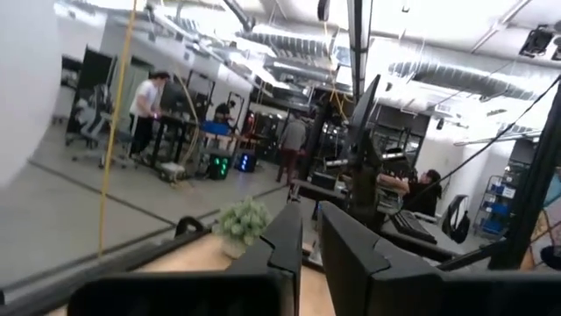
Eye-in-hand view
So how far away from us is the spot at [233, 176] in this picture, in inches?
I'd estimate 228.1 inches.

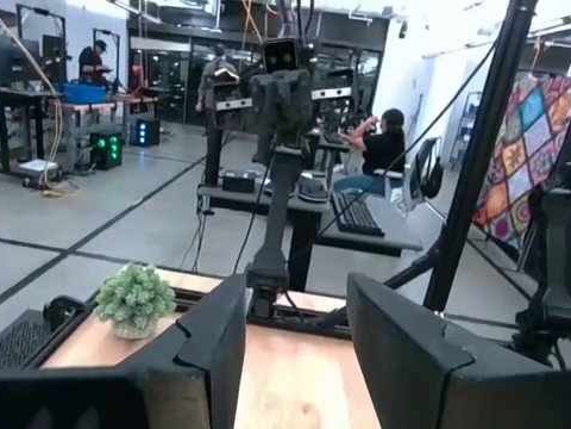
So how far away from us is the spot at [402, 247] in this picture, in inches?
I'd estimate 52.9 inches.

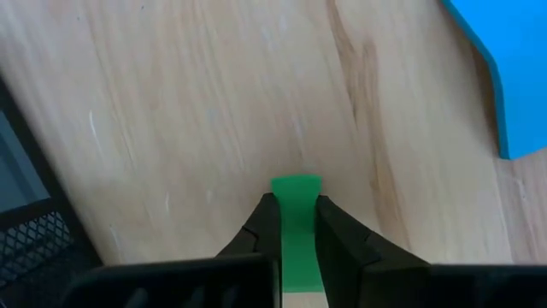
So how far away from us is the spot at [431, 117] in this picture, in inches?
I'd estimate 3.7 inches.

